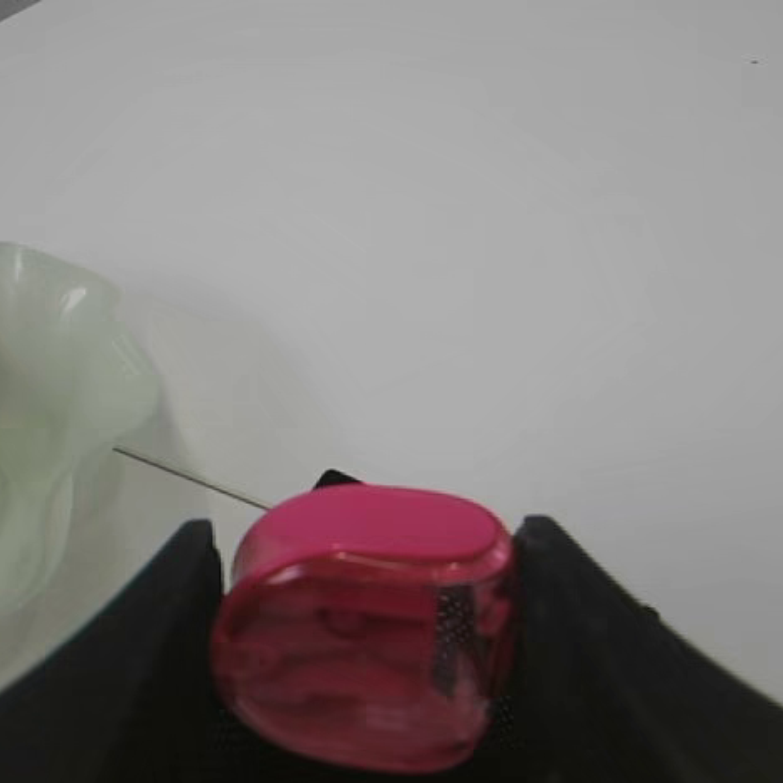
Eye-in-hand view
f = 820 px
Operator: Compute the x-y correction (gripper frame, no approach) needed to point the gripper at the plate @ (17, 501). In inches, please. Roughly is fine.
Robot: Left 5 in, down 4 in
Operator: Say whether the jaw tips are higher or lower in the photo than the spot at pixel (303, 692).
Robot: Higher
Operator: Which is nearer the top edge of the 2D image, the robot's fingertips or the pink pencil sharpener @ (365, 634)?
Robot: The robot's fingertips
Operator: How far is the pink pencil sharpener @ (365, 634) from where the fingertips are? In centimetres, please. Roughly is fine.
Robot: 2 cm
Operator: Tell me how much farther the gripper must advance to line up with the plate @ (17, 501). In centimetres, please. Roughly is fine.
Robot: 17 cm
